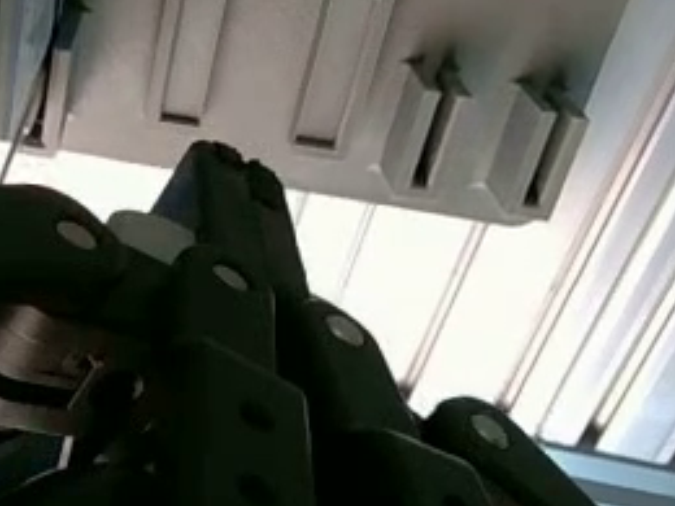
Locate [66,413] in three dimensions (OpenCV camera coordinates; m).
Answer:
(-0.030, 0.018, 0.112)

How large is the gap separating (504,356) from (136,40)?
181mm

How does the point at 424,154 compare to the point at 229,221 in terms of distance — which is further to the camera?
the point at 424,154

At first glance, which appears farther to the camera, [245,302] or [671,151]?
[671,151]

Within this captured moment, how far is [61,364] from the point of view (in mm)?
109

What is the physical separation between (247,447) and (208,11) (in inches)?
9.10

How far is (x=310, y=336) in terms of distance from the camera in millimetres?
121

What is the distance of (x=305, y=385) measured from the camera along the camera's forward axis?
0.381ft

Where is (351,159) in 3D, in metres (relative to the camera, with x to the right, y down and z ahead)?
(0.004, -0.030, 0.338)

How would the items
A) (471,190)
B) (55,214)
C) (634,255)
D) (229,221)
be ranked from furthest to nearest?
1. (634,255)
2. (471,190)
3. (229,221)
4. (55,214)

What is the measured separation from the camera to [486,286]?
379 mm

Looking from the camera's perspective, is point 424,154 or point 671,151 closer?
point 424,154

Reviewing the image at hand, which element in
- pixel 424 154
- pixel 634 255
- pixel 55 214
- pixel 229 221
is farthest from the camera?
pixel 634 255

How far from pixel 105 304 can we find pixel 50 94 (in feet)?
0.60

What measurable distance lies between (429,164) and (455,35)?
40 millimetres

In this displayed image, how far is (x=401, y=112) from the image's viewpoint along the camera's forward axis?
324 mm

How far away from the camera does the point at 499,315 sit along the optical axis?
1.265 feet

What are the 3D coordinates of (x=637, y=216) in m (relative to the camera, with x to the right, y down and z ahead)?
(0.100, -0.012, 0.372)

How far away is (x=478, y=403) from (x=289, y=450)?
41 mm

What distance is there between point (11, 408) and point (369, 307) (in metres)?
0.27

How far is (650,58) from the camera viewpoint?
34.4cm

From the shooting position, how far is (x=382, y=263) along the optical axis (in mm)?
368

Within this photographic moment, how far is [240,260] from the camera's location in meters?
0.13
